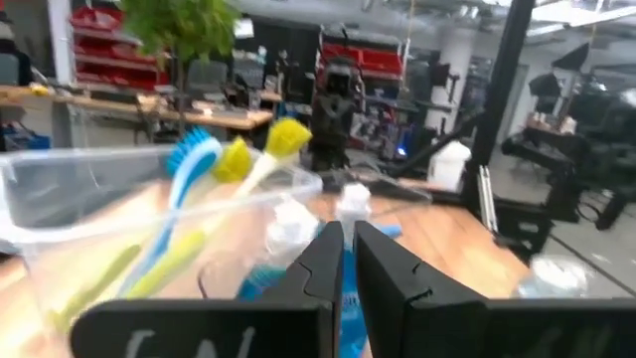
Say whether the blue brush at (197, 152) is less than 10 cm from the pincer tips. Yes or no?
no
